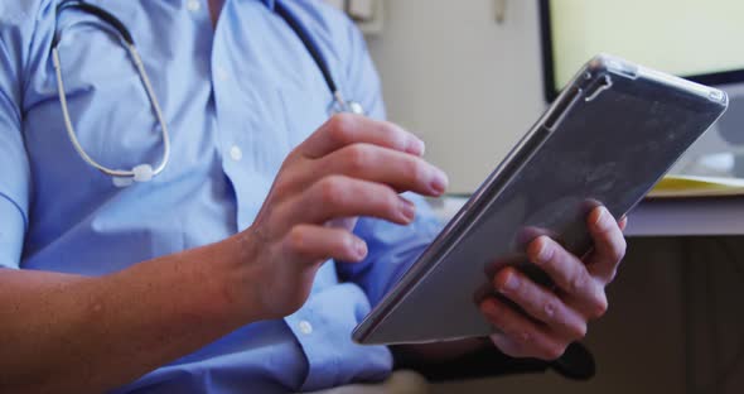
- I need to know if the digital tablet is closer than 400 mm to the camera.
A: No B: Yes
- A: No
- Camera distance of the spot at [184, 163]?
A: 467 mm B: 715 mm C: 304 mm D: 1096 mm
- B: 715 mm
- how far away is the spot at [87, 296] from the camera in this shot
A: 329 mm B: 196 mm C: 552 mm D: 117 mm
- C: 552 mm
- Distance of the spot at [71, 298] from camera < 1000 mm?
A: No B: Yes
- B: Yes
- Need depth of the spot at [0, 217] from the camera.
A: 626 mm B: 931 mm
- A: 626 mm
- What's the spatial distance between the digital tablet located at [549, 192] and the spot at [0, 217]?
A: 794 mm B: 87 mm C: 379 mm D: 181 mm
- C: 379 mm
